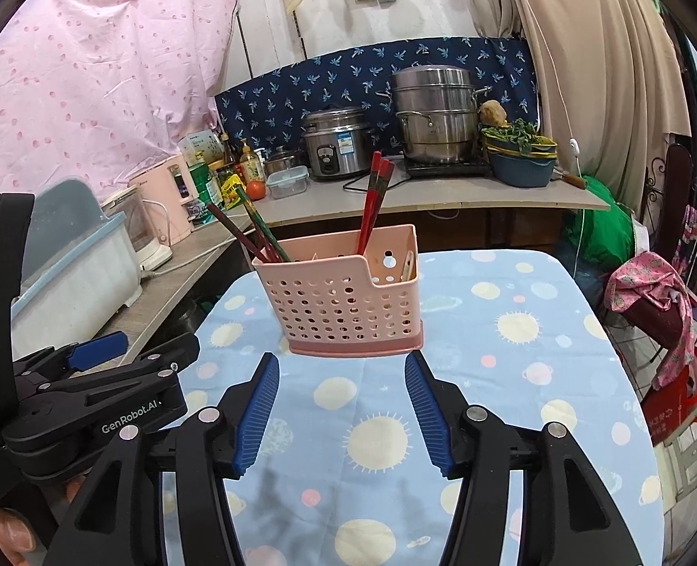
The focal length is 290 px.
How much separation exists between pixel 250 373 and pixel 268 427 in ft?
0.319

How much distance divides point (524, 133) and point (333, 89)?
799mm

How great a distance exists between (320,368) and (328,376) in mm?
19

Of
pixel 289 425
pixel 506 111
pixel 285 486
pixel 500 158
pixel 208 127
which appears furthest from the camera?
pixel 208 127

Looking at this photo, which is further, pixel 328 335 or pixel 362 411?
pixel 328 335

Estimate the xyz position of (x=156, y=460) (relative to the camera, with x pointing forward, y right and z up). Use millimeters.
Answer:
(57, -56, -52)

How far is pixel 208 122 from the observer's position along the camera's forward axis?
110.7 cm

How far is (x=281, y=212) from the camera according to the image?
2.686ft

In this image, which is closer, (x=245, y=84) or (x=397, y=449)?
(x=397, y=449)

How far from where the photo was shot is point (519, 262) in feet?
1.507

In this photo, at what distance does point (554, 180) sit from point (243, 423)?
1064mm

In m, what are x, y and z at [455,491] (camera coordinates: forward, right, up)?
(0.196, 0.099, -0.189)

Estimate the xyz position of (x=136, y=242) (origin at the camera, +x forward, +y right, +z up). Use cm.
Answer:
(65.8, -61.2, 12.1)

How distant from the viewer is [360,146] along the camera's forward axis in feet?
3.055

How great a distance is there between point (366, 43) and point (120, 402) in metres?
1.432

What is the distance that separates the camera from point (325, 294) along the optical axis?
31.8cm

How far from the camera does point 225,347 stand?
0.428 meters

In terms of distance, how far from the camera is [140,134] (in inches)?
27.33

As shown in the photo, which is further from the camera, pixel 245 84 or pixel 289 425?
pixel 245 84

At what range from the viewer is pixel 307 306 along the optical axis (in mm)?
336

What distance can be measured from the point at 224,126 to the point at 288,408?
4.498 ft

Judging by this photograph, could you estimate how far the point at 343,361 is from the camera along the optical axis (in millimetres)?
363

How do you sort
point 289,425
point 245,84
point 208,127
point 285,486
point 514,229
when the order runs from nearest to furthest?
1. point 285,486
2. point 289,425
3. point 514,229
4. point 245,84
5. point 208,127
